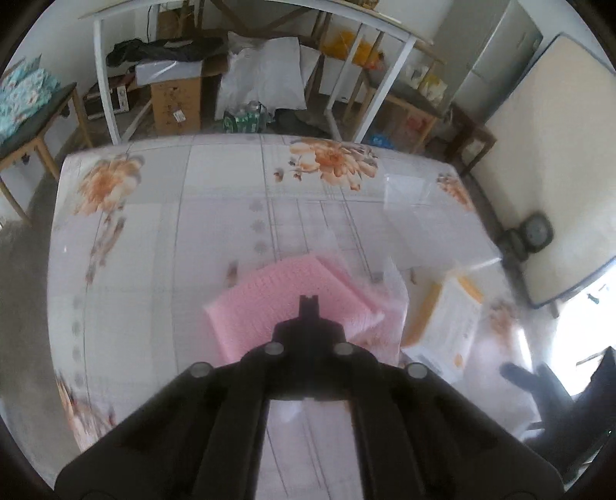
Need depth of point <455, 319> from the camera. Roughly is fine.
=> 21 cm
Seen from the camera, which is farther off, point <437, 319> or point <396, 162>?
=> Point <396, 162>
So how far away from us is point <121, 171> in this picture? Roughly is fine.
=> 22 cm
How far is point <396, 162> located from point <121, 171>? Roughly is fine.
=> 43 cm
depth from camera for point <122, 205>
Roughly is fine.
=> 20 cm
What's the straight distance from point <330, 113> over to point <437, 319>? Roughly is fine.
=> 141 cm
